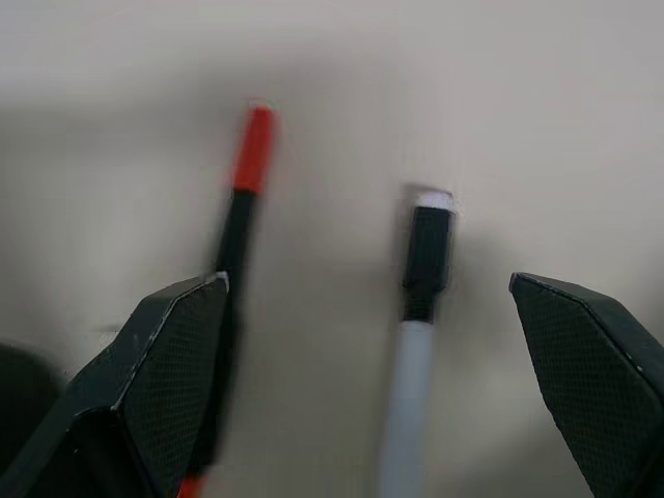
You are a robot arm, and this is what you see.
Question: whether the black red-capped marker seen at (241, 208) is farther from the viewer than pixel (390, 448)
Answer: Yes.

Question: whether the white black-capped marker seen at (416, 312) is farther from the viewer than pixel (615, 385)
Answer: Yes.

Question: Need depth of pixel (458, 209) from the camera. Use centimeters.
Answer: 12.7 cm.

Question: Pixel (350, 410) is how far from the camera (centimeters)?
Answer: 11.2 cm.

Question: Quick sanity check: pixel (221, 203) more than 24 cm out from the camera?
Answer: No.

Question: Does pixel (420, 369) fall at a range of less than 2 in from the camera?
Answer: No.

